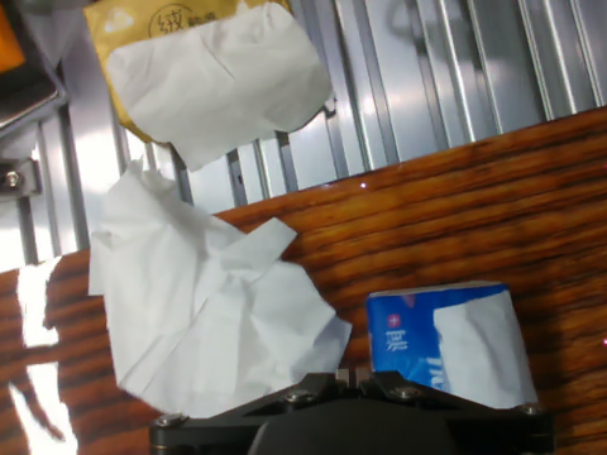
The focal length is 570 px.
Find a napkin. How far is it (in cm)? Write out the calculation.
Pixel: (225, 326)
Opposite edges: (90, 260), (337, 365)
Apparent span = √((337 - 90)² + (365 - 260)²) = 268 px
Actual span ≈ 19.6 cm
Depth = focal length × actual span / apparent span = 570 × 19.6 / 268 = 41.7 cm
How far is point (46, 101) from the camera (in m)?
0.422
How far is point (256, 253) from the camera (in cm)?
40.8
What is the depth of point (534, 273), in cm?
42.4
